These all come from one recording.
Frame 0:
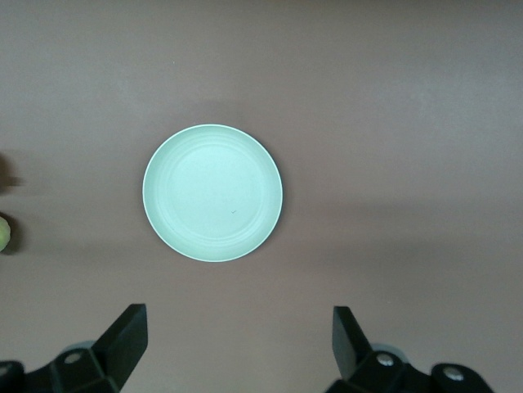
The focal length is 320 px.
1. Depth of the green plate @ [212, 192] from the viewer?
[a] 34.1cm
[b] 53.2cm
b
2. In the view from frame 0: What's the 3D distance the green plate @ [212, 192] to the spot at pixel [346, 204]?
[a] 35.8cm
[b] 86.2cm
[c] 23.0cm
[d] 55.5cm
c
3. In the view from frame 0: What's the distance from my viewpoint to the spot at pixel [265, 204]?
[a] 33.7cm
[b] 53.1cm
b
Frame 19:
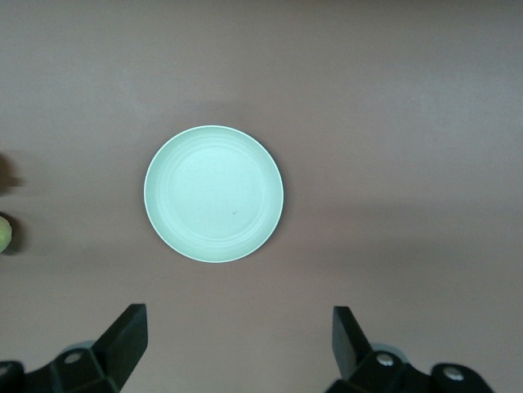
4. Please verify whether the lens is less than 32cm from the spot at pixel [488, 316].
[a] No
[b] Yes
a
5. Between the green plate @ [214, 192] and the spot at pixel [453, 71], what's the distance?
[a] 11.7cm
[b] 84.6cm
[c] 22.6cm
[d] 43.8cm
d
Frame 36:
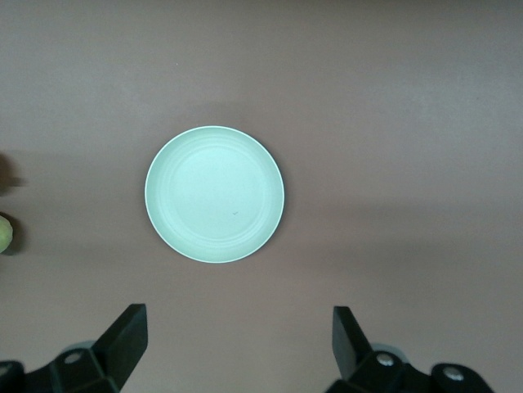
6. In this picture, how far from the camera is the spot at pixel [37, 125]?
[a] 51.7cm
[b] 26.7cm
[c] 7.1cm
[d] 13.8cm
a
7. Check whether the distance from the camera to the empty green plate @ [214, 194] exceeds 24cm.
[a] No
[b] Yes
b
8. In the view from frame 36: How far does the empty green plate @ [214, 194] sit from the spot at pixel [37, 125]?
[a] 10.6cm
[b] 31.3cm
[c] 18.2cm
b
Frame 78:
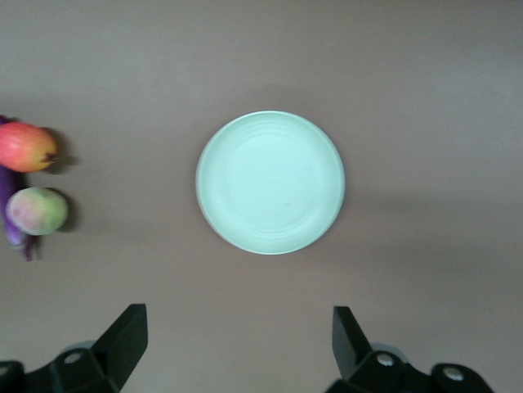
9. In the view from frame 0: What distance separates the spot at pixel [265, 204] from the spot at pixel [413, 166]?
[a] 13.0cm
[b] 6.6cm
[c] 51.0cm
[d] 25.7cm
d
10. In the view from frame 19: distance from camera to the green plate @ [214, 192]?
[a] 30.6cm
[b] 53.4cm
b
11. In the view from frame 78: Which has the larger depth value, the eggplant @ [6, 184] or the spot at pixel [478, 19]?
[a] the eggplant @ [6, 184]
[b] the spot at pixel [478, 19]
a
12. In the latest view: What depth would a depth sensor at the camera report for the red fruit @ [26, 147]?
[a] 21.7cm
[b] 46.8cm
b
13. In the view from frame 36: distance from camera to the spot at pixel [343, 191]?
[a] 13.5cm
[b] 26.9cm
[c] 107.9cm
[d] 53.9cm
d
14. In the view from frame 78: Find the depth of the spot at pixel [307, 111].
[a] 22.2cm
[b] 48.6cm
b
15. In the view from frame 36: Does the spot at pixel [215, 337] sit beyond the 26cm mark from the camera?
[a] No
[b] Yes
b
